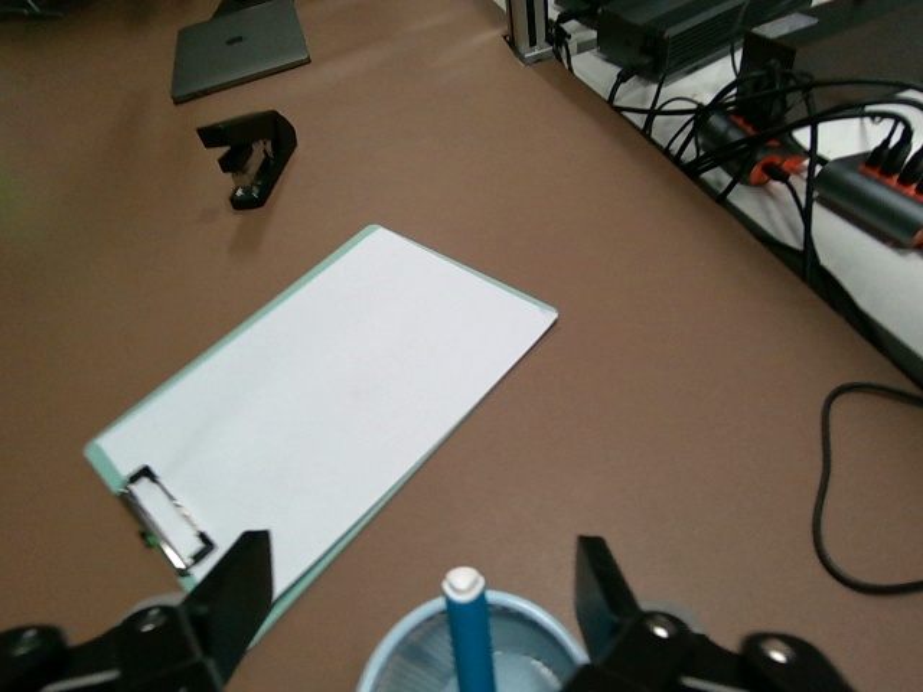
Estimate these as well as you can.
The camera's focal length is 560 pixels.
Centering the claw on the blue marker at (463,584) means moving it 0.4 inches right and 1.1 inches down.
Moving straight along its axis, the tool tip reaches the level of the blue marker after 1.2 inches.
